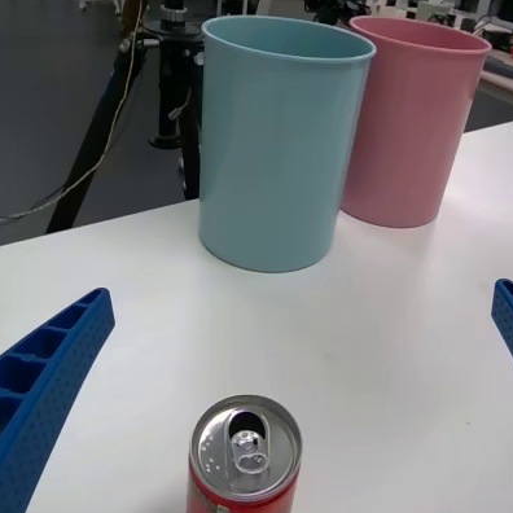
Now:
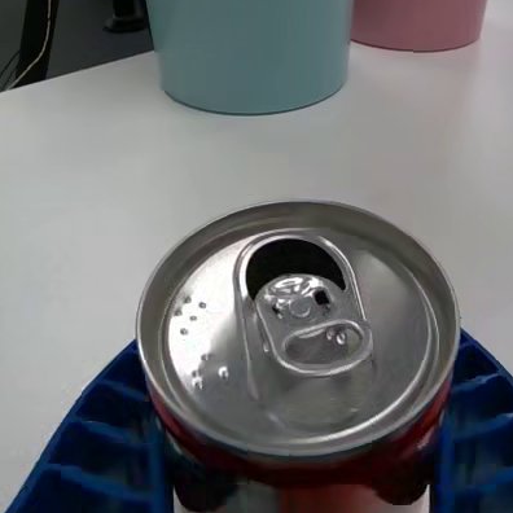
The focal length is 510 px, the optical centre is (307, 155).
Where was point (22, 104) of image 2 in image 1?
[102, 239]
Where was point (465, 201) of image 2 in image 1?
[390, 364]
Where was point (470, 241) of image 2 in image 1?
[386, 395]
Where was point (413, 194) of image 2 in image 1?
[357, 355]
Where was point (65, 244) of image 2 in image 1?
[134, 361]
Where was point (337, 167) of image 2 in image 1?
[311, 325]
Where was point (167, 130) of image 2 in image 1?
[201, 277]
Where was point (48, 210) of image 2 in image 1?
[123, 334]
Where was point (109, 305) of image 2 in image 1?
[162, 409]
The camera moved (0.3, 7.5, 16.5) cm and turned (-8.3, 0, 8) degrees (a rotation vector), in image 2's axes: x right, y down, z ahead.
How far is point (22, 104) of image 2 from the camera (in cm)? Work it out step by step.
Match in image 1: (102, 239)
Lens distortion: small
Corrected for the turn = (102, 239) rotated by (8.3, 0, -8) degrees = (114, 192)
Disparity in x = 114 − 22 = 92 px
Pixels from centre = 114 − 307 = -193 px
Depth = (focal length × move right − pixels from centre × move ahead) / disparity = (510 × 0.3 − (-193) × 16.5) / 92 = (153 − (-3184.5)) / 92 = 3337.5 / 92 = 36.3 cm
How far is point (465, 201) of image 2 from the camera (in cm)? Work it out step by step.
Match in image 1: (390, 364)
Lens distortion: small
Corrected for the turn = (390, 364) rotated by (8.3, 0, -8) degrees = (408, 270)
Disparity in y = 270 − 201 = 69 px
Pixels from centre = 270 − 155 = 115 px
Depth = (focal length × move down − pixels from centre × move ahead) / disparity = (510 × 7.5 − 115 × 16.5) / 69 = (3825 − 1897.5) / 69 = 1927.5 / 69 = 27.9 cm
